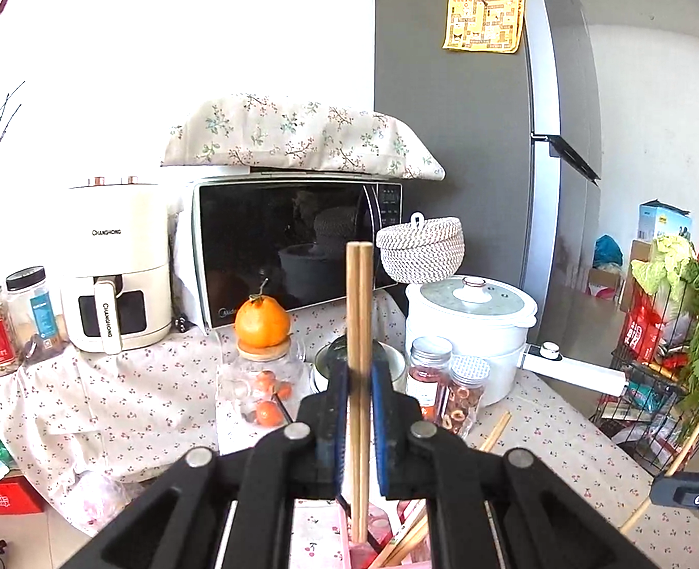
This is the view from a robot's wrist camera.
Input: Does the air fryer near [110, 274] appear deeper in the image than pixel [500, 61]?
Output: no
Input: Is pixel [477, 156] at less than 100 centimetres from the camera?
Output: yes
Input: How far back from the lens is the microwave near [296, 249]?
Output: 57.3 centimetres.
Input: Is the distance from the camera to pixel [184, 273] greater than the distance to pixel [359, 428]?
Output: yes
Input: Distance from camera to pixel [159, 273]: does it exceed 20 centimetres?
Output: yes
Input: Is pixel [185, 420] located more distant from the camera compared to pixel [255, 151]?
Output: yes
